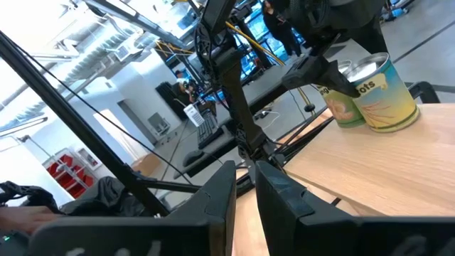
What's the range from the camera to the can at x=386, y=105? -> 327 mm
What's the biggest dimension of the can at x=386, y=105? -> 117 mm
